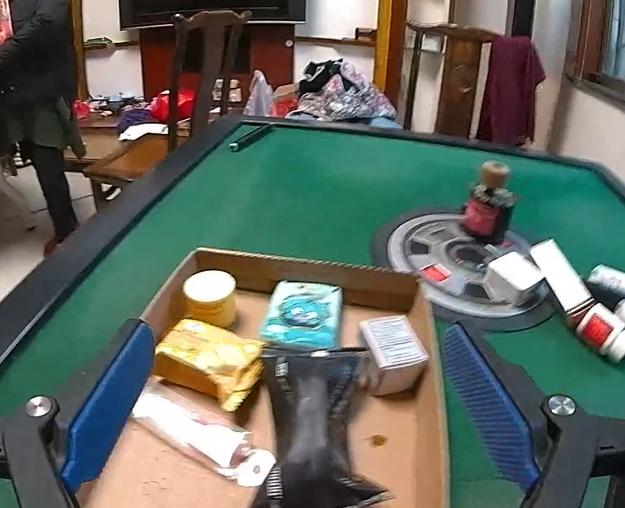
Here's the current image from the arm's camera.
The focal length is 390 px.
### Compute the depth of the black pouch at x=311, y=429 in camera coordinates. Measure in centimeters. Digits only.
19.2

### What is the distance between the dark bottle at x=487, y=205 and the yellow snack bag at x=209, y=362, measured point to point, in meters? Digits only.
0.342

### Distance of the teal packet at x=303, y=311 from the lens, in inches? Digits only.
11.9

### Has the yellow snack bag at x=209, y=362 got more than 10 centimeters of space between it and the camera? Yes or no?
yes

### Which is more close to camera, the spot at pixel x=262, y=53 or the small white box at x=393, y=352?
small white box at x=393, y=352

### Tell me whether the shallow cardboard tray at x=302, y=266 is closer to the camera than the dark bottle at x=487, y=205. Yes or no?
yes

